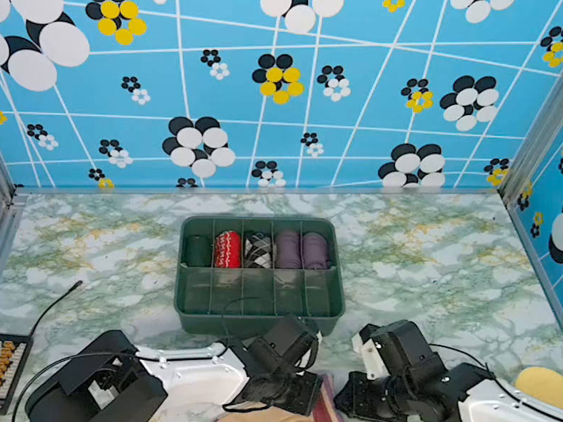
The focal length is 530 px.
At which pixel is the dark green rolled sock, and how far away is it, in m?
(198, 247), 1.057 m
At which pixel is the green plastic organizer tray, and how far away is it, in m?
(289, 301), 1.044 m
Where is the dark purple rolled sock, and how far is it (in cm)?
(315, 246), 104.2 cm
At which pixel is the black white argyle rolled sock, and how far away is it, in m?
(256, 245), 1.040 m
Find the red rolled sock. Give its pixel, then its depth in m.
(228, 244), 1.054 m
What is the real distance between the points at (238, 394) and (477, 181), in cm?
88.6
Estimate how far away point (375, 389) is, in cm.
76.7
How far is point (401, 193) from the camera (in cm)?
125.1
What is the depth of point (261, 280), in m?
1.06
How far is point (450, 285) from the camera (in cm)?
105.7
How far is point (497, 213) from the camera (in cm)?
117.8
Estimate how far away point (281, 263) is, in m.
1.03
